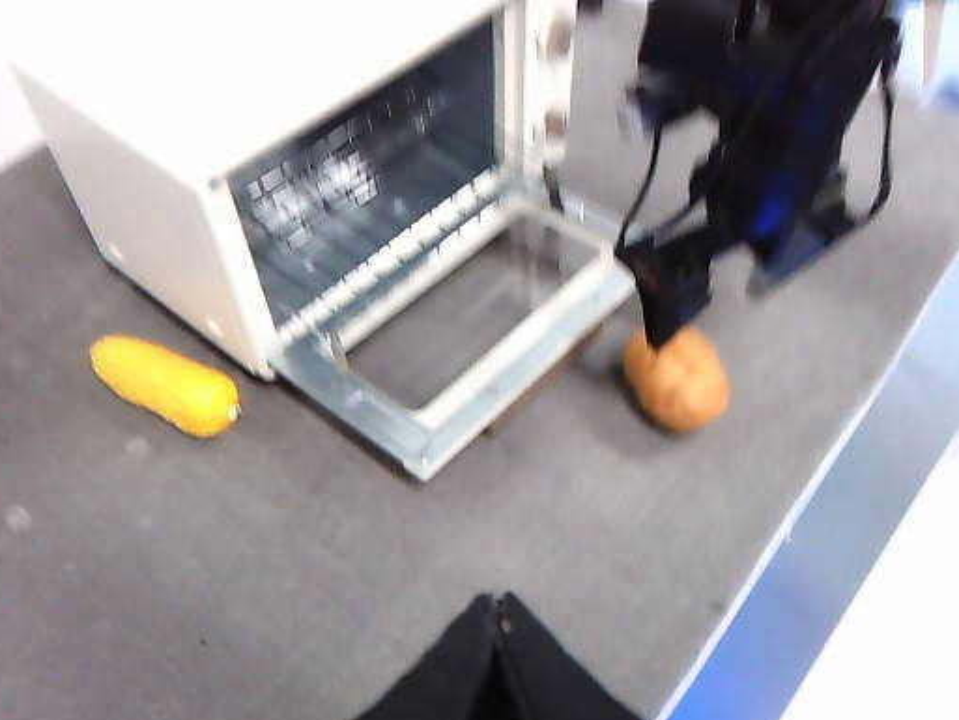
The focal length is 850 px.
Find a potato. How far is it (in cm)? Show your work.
Position in the image: (675, 378)
Edge pixels: (633, 397), (718, 354)
Apparent size = √((718 − 633)² + (397 − 354)²) = 95 px
True size ≈ 6.9 cm
Distance = focal length × true size ÷ apparent size = 850 × 6.9 ÷ 95 = 61.7 cm
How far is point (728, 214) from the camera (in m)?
0.494
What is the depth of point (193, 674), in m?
0.525
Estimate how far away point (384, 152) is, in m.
0.787
